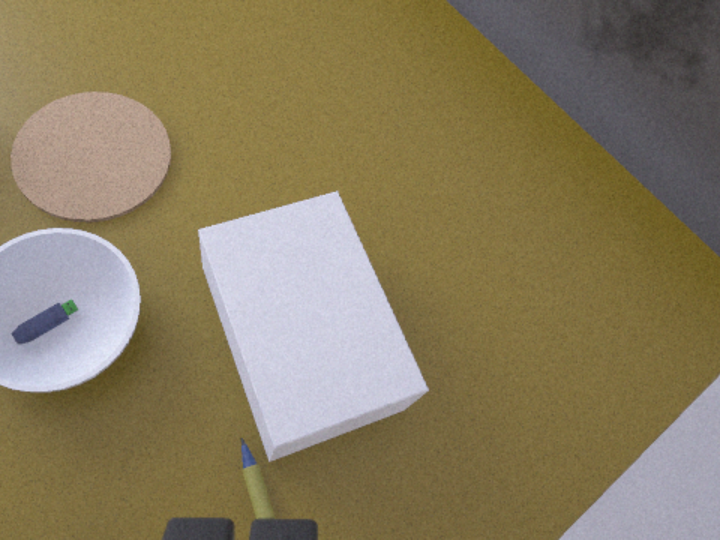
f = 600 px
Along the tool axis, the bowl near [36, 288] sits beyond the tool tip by 26.2 centimeters.
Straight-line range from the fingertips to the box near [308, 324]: 22.0 centimeters.
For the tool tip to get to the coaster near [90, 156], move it 13.6 centimeters to the left, 5.4 centimeters up and 32.4 centimeters forward.
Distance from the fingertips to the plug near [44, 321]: 28.3 centimeters.
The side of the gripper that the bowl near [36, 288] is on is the left.
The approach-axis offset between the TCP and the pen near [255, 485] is 20.2 centimeters.
